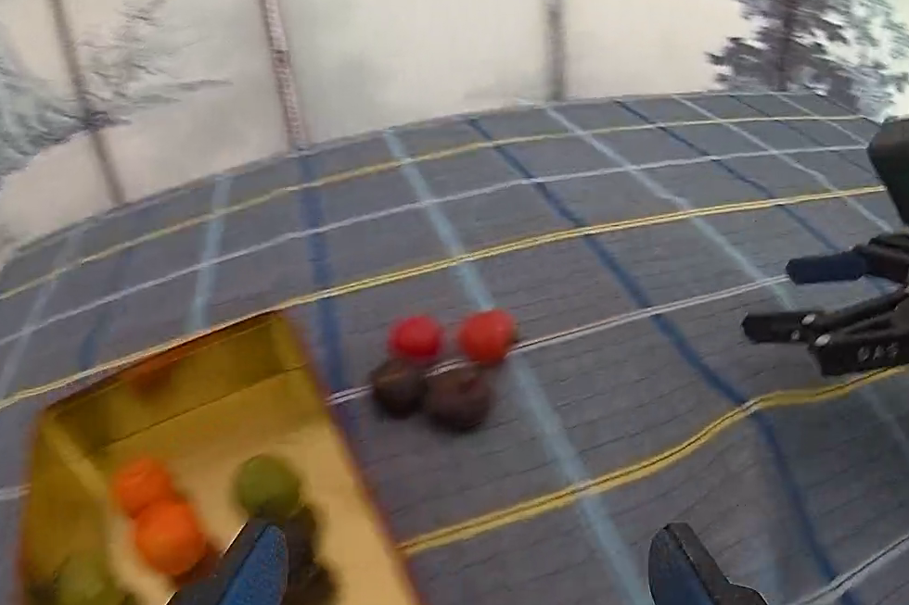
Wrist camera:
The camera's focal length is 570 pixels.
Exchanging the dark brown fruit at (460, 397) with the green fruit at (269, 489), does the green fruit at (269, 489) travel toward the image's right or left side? right
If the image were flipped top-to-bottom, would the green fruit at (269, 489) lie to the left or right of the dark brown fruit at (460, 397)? left
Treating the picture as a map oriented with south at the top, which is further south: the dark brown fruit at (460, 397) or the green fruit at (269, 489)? the dark brown fruit
